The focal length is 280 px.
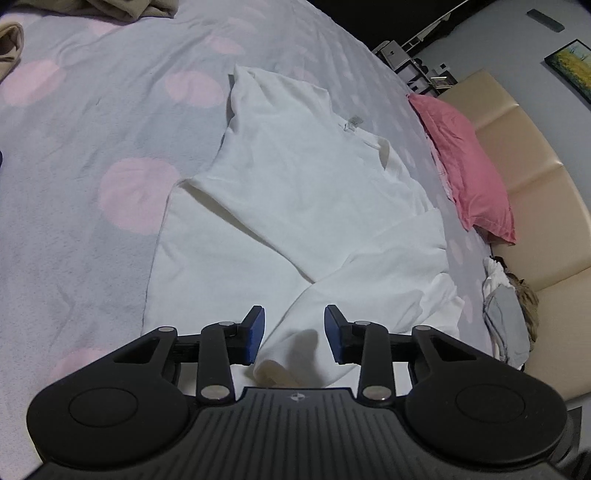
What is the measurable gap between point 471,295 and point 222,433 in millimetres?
699

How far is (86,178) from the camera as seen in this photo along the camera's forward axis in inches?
5.88

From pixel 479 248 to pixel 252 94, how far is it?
2.959 feet

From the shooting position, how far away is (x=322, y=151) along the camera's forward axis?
362mm

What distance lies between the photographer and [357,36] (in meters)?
1.746

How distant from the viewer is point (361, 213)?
14.18 inches

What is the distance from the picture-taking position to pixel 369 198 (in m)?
0.394

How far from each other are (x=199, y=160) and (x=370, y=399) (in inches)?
8.86

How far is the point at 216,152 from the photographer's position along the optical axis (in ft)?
0.784

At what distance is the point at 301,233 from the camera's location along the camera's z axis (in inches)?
10.17

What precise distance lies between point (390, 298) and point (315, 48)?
2.118 feet

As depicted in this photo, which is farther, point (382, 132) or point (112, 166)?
point (382, 132)

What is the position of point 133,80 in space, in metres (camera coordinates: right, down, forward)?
(-0.163, -0.164, 0.199)

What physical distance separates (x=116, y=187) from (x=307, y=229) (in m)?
0.179

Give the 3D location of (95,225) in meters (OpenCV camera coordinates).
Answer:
(-0.133, -0.013, 0.146)

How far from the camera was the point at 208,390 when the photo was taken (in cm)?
6.0

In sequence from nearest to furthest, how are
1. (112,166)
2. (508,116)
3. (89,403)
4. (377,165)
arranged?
1. (89,403)
2. (112,166)
3. (377,165)
4. (508,116)

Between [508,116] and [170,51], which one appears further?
[508,116]

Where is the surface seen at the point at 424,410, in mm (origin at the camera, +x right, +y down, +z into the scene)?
(29, 38, 50)

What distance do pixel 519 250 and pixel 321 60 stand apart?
3.408 ft

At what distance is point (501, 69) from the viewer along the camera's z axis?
1146 millimetres

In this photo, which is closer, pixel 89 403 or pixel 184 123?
pixel 89 403

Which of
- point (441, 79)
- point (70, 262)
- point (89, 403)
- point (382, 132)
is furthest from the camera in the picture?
point (441, 79)
